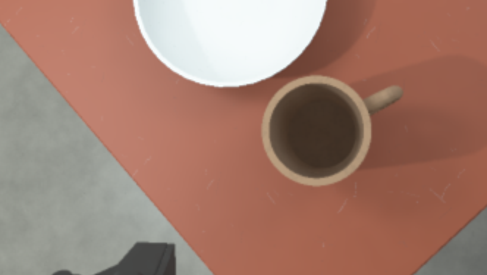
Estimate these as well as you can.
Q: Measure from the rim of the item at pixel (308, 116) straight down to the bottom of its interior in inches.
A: 3.4
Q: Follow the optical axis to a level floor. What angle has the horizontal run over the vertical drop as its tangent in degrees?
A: 11
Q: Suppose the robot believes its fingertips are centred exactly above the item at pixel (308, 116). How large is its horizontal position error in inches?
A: 2.1
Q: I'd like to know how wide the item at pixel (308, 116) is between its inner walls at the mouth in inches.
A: 2.4
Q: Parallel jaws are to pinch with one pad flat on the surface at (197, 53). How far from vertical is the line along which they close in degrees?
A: 39
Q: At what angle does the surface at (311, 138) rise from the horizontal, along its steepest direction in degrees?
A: 0
